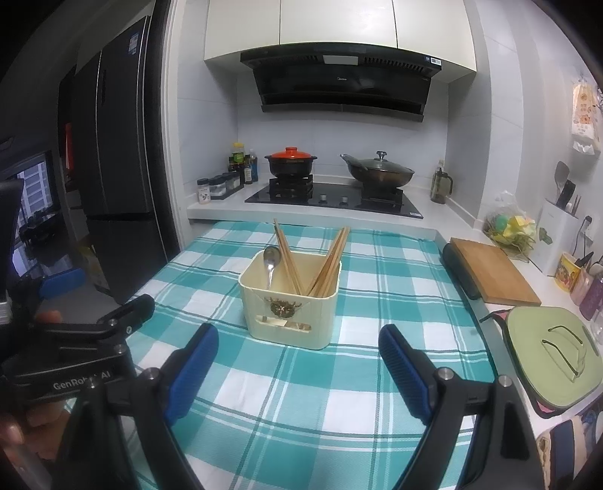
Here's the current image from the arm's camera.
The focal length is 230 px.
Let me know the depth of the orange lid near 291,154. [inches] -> Its depth is about 39.1 in.
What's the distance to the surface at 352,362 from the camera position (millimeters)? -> Roughly 369 mm.
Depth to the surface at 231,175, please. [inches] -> Roughly 43.0 in from the viewpoint.
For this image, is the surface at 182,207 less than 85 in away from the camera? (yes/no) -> Yes
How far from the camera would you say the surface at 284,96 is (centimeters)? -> I'd estimate 100.9 cm.
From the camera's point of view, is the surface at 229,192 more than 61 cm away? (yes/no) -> Yes
